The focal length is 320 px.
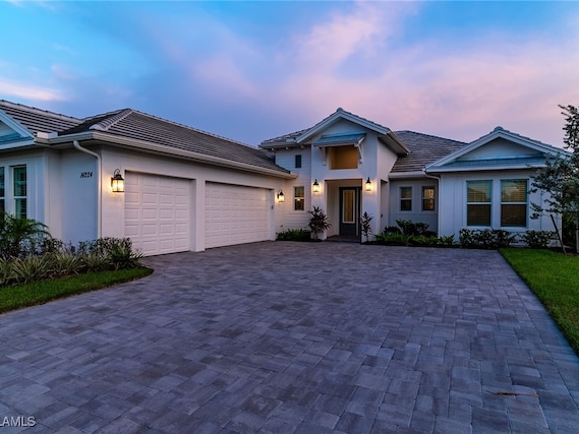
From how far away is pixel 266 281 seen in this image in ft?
21.7

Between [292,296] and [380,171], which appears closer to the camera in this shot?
[292,296]

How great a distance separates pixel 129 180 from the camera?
29.8ft

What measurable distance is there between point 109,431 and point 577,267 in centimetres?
963

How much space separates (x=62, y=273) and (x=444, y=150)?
1573 centimetres

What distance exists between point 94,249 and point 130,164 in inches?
96.9

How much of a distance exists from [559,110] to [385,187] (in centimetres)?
677

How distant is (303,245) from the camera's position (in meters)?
13.1

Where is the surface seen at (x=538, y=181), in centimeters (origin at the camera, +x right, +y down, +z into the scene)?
(775, -111, 1001)

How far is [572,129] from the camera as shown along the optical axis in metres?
9.64

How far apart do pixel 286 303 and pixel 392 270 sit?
3646mm

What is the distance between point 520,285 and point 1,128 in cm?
1451

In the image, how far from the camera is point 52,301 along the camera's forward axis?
5.22 m

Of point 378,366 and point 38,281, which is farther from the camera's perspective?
point 38,281

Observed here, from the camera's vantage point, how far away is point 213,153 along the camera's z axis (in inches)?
453

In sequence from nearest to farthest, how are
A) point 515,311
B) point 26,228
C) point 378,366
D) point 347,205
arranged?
point 378,366, point 515,311, point 26,228, point 347,205

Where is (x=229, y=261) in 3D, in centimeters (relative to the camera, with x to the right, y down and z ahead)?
(-166, 124, 897)

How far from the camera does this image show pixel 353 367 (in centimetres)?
303

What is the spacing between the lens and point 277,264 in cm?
857

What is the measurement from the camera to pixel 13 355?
10.9 feet

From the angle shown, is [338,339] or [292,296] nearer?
[338,339]

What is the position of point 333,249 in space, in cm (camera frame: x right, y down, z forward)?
(161, 120, 1188)

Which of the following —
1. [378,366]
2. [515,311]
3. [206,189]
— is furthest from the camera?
[206,189]
